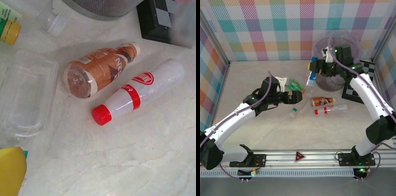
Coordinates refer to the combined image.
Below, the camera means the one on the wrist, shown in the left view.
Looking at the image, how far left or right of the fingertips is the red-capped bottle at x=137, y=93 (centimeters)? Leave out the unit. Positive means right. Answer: 1.4
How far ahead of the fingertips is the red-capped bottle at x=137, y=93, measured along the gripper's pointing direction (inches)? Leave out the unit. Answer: 9.2
